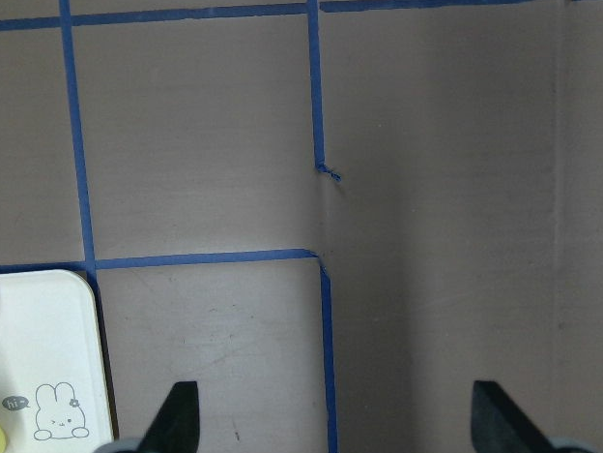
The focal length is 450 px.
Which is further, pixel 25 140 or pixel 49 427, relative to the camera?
pixel 49 427

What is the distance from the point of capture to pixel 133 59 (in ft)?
1.437

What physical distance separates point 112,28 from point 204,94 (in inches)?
4.23

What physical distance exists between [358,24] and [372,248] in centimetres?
22.0

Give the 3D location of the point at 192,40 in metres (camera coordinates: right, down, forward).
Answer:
(-0.106, -0.181, 0.436)

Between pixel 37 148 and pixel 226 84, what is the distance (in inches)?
7.87

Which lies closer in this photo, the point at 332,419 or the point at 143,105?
the point at 143,105

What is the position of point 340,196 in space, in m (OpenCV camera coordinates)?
(0.040, -0.030, 0.452)

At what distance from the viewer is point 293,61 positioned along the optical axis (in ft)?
1.436

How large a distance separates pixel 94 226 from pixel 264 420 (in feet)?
0.883

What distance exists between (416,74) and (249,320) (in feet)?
0.985

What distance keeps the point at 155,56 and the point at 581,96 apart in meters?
0.423

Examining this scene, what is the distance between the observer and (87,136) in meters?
0.446

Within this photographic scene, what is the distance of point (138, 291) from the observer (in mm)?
463

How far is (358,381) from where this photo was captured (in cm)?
47.3

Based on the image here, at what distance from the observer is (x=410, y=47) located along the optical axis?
43.6 centimetres

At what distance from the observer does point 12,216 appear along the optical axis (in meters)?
0.455

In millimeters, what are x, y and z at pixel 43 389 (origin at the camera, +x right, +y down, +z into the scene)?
(-273, 172, 473)

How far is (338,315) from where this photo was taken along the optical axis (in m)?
0.466

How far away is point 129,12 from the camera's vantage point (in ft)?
1.422

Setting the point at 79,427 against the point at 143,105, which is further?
the point at 79,427
